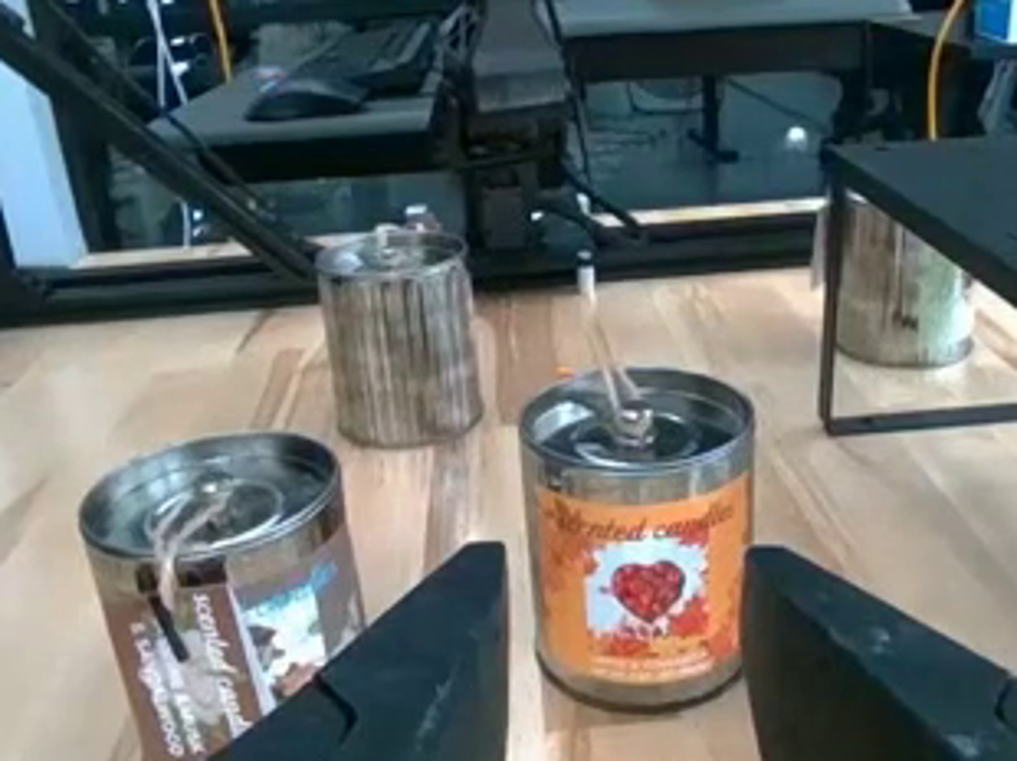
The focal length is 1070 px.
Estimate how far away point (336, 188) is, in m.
1.080
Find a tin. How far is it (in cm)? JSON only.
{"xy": [228, 503], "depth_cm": 31.3}
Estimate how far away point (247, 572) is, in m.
0.291
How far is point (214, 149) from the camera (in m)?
1.064
